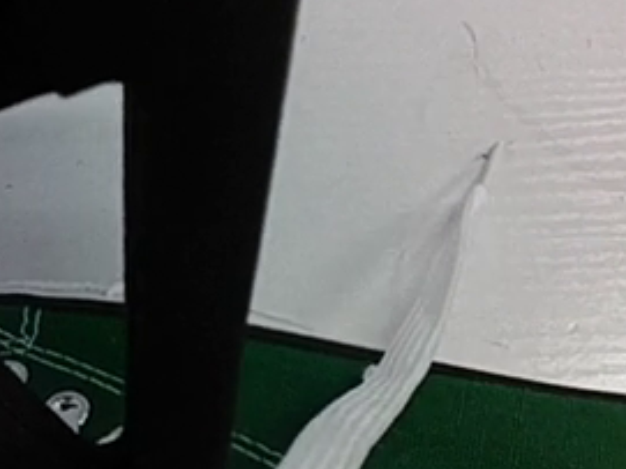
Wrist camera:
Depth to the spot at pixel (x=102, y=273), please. approx. 20.2 centimeters
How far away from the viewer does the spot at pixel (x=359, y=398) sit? approx. 15.2 centimeters
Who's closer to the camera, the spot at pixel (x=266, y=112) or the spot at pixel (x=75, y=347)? the spot at pixel (x=266, y=112)
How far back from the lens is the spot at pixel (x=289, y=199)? approx. 20.2 centimeters
